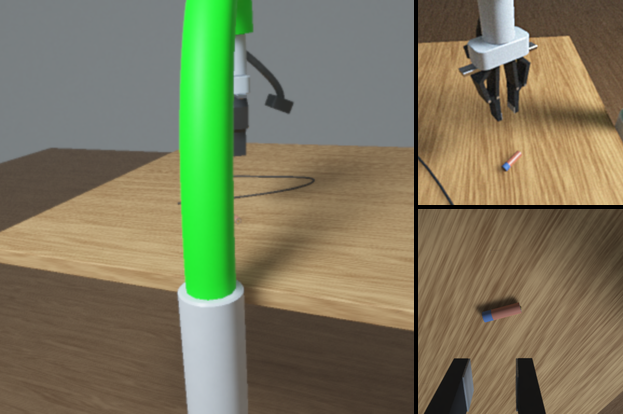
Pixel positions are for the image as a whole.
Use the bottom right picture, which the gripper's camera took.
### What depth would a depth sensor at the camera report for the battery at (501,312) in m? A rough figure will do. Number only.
0.21

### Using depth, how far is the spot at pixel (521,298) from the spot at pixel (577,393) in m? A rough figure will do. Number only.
0.20

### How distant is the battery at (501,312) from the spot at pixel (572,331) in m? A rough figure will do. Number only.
0.11

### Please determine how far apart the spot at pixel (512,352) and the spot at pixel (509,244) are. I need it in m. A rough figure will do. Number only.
0.15

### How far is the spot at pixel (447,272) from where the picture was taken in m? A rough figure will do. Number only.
0.20

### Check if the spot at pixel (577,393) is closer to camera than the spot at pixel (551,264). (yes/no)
No

